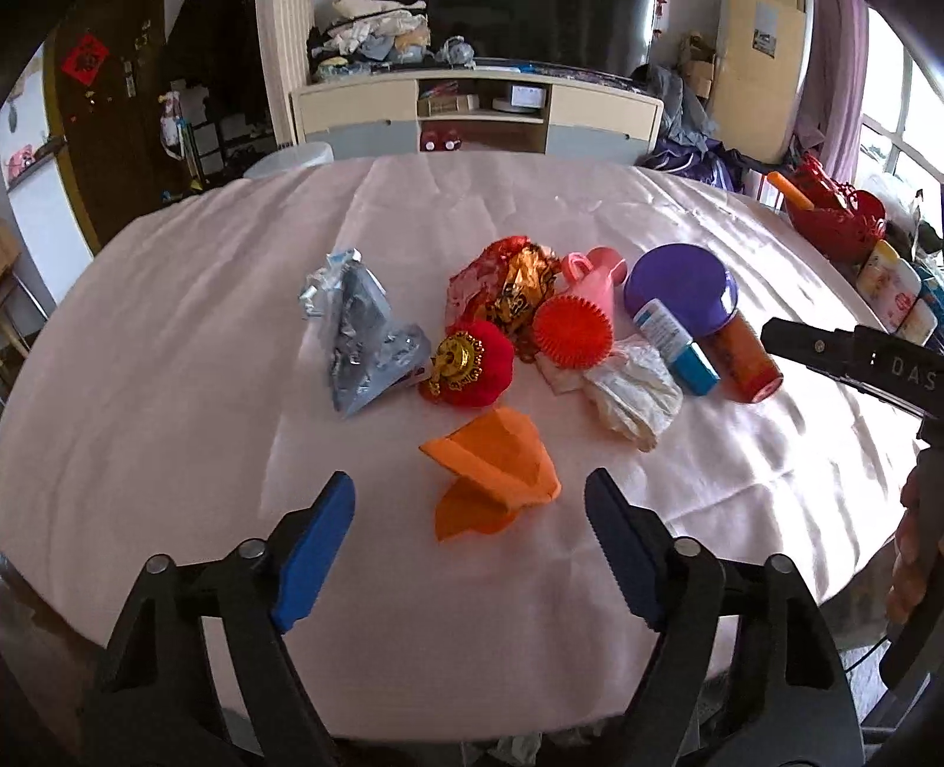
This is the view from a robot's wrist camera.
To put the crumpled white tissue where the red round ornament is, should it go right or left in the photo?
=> left
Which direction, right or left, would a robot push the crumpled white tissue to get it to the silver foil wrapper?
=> left
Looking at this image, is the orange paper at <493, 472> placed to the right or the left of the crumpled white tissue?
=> left
